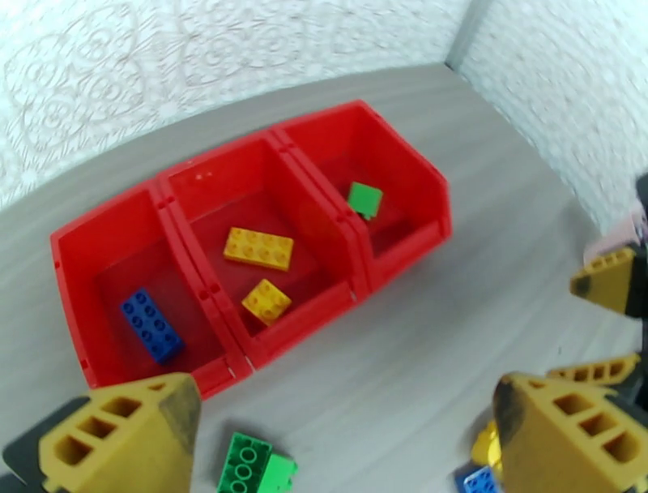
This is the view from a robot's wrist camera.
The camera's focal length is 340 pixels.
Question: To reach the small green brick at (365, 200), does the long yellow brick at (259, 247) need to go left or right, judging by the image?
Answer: right

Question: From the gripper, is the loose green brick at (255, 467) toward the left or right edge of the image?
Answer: left

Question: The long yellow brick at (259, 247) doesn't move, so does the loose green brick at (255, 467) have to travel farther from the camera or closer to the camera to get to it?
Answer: farther

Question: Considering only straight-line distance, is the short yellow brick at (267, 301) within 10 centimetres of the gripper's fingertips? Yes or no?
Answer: no

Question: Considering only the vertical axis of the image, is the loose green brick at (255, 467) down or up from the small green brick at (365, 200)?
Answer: down

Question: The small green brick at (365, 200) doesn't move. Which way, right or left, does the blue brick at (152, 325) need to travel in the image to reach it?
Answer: right

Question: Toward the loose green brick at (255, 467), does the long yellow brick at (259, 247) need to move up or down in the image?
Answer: down

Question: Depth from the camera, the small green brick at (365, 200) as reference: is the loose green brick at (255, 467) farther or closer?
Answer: closer

